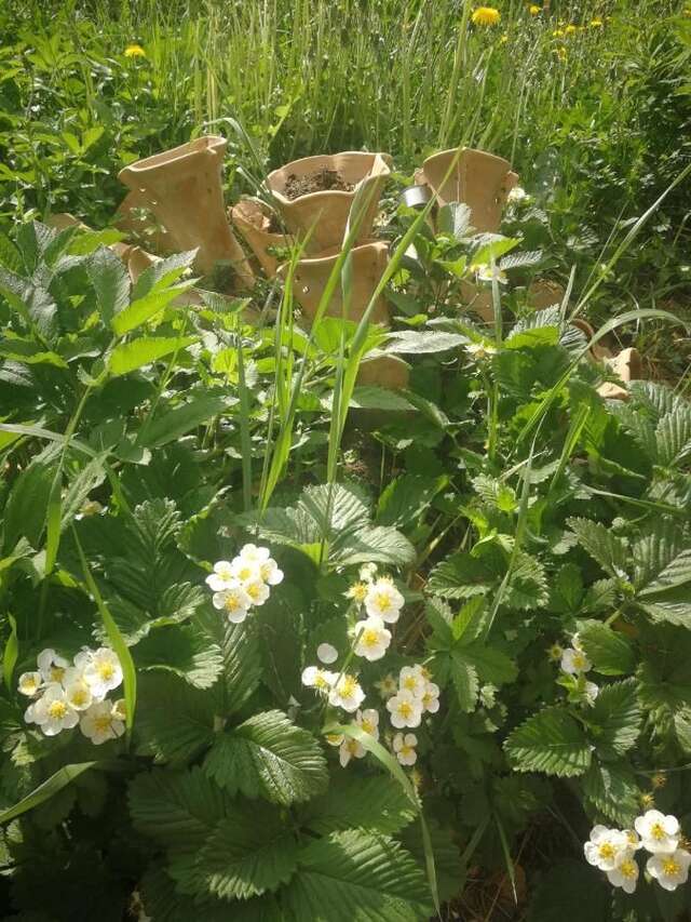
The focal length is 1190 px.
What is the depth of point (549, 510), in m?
0.810
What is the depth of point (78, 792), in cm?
67.6
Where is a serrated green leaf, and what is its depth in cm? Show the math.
Pixel: (269, 760)
Endpoints: (209, 751), (325, 769)
Size in the image = √((325 − 209)² + (769 − 751)²) = 117 px
Real size ≈ 6.3 cm
Depth = focal length × real size / size in the image = 1190 × 6.3 / 117 = 64.1 cm
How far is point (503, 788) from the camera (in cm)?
74.0
